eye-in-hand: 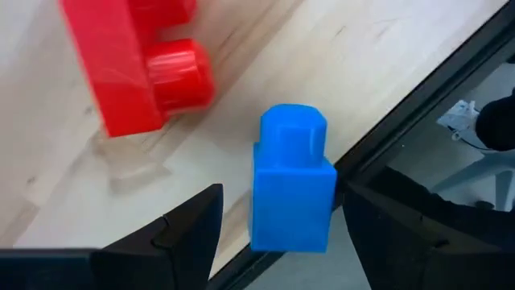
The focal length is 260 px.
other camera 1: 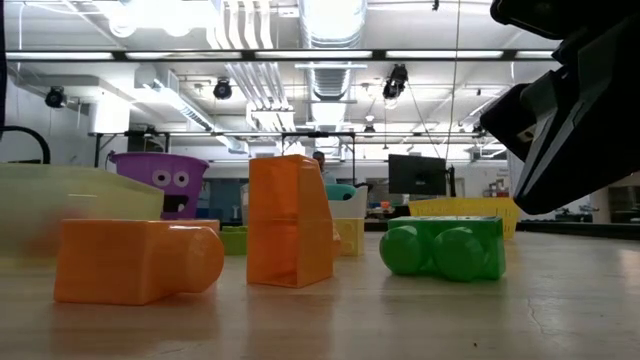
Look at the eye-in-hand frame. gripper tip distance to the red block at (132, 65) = 7 centimeters.
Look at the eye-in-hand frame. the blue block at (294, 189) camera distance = 10 centimeters.
